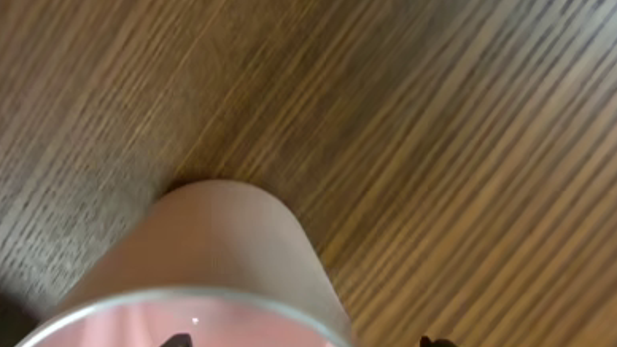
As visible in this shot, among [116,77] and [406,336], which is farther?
[406,336]

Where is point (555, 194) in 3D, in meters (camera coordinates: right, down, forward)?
(0.085, 0.007, 0.175)

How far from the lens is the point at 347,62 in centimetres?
15.5

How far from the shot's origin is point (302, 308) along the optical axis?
3.51 inches

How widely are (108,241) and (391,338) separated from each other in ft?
0.342

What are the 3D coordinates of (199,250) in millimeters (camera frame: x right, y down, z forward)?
(-21, 15, 102)

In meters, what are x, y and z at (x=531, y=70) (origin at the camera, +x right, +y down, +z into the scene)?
(0.071, -0.032, 0.161)

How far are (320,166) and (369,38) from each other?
42mm

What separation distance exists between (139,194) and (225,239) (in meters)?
0.065

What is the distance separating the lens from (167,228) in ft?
0.395

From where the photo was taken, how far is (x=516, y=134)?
0.547 feet

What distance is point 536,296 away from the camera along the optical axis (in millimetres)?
188

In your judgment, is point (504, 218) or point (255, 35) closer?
point (255, 35)

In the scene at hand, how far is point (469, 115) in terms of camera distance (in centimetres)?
16.4

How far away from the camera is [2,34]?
14.5 centimetres

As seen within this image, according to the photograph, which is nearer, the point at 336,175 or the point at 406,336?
the point at 336,175

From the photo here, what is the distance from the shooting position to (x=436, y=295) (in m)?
0.184

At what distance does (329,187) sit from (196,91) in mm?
51

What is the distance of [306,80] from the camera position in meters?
0.156

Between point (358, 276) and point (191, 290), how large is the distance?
102mm
